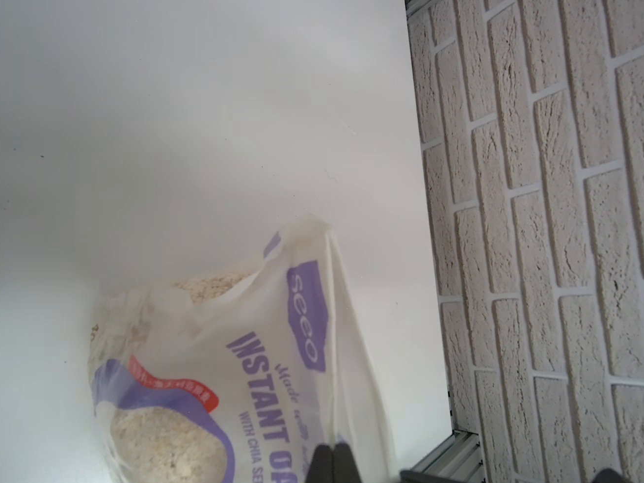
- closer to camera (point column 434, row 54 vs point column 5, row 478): Point column 5, row 478
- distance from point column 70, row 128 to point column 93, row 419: 0.178 m
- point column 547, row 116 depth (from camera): 0.475 m
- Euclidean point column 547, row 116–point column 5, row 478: 0.649 m
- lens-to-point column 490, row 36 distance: 0.536 m
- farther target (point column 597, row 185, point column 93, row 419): Point column 597, row 185
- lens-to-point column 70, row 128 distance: 0.230 m
